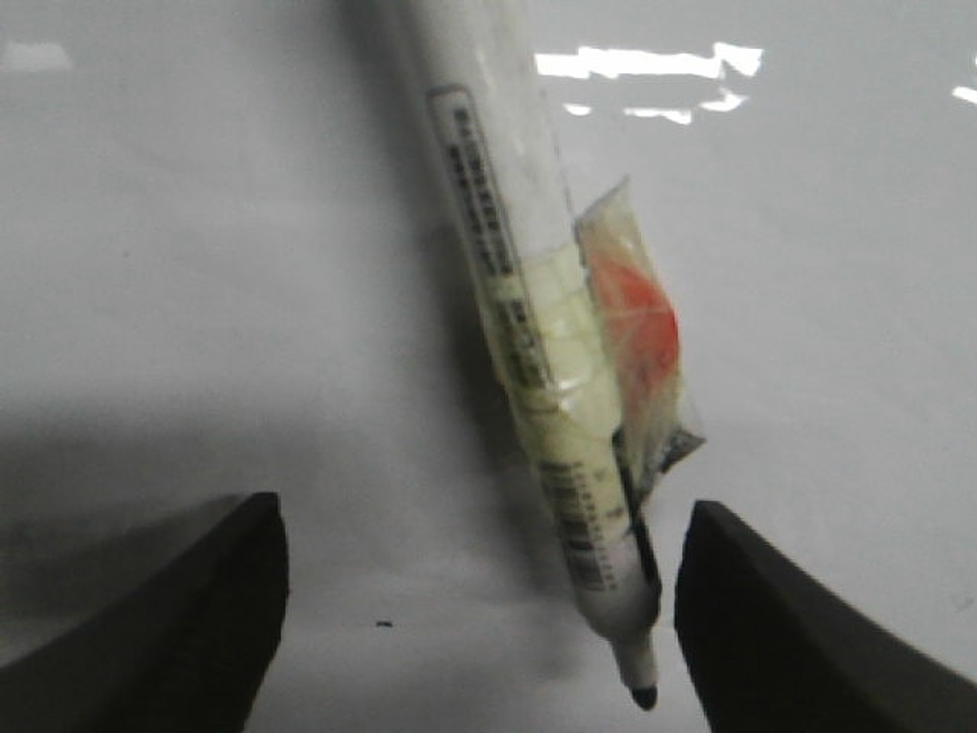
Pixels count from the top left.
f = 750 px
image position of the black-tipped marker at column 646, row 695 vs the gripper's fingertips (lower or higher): Lower
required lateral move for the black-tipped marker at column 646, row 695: Right
